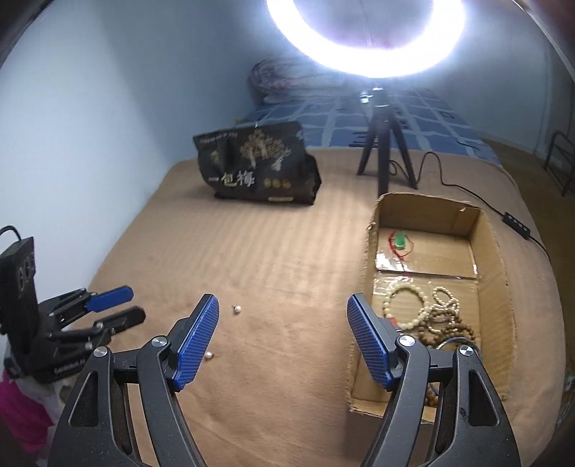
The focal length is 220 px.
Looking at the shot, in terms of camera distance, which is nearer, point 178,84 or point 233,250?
point 233,250

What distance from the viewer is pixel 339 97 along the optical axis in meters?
0.873

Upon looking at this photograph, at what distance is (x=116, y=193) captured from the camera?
1.521 ft

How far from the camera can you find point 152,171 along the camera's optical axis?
570 mm

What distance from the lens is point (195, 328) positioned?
8.2 cm

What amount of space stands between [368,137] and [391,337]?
0.351m

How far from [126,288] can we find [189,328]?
17.4 centimetres

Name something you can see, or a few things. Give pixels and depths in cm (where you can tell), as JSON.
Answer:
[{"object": "cardboard box", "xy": [501, 266]}, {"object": "tripod", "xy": [385, 151], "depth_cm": 28.7}, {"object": "black snack bag", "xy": [259, 165], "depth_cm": 37.6}]

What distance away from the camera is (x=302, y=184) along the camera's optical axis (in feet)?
1.170

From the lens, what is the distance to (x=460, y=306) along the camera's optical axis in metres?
0.198

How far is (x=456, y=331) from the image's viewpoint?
17.4cm

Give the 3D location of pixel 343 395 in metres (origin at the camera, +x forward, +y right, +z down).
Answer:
(0.182, 0.063, 0.163)

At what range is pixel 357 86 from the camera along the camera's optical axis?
0.814 meters

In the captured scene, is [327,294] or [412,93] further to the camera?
[412,93]

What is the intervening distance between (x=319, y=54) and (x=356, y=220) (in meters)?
0.262

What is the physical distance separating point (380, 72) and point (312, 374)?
14.99 inches

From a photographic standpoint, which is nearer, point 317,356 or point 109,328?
point 109,328

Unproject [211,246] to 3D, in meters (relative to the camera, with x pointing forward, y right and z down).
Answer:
(0.372, -0.125, 0.014)
